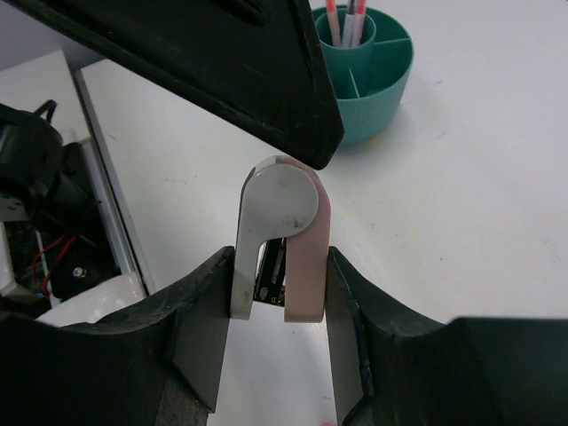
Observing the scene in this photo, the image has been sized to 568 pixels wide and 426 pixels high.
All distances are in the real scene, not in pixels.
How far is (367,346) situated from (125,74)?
568 millimetres

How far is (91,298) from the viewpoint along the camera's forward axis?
358 millimetres

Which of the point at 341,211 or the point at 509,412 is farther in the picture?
the point at 341,211

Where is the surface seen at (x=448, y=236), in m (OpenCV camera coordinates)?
(0.168, 0.028, 0.372)

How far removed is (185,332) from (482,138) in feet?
1.459

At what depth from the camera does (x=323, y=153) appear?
0.300 ft

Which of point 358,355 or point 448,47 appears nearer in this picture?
point 358,355

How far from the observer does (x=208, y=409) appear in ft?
0.341

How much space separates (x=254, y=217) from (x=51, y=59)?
0.590 metres

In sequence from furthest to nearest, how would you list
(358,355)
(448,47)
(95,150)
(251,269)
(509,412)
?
(448,47), (95,150), (251,269), (358,355), (509,412)

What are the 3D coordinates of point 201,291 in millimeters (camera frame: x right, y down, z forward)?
(-25, 22, 95)

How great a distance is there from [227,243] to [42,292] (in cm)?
20.8

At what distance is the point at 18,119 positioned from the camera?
0.299m

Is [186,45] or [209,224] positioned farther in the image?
[209,224]

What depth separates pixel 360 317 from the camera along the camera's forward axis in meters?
0.076

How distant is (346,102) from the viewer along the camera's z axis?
0.344 metres

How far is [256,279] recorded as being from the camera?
0.422 ft

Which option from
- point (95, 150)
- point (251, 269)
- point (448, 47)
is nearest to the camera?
point (251, 269)

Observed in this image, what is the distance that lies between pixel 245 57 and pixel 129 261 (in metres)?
0.353

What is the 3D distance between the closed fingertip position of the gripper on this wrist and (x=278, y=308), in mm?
217

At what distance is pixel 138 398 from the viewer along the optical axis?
0.208ft

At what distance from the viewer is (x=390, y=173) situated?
1.348ft

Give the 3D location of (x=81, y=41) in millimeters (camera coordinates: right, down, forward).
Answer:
(-43, -34, 70)

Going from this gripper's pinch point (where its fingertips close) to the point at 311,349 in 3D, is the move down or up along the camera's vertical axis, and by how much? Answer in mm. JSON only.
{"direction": "down", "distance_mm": 113}

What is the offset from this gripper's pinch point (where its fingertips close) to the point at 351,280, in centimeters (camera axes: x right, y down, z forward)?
(2.4, 0.2, -4.7)

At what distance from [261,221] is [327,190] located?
29.2 centimetres

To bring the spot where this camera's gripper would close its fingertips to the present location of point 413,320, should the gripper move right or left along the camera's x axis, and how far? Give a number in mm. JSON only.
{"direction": "right", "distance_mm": 31}
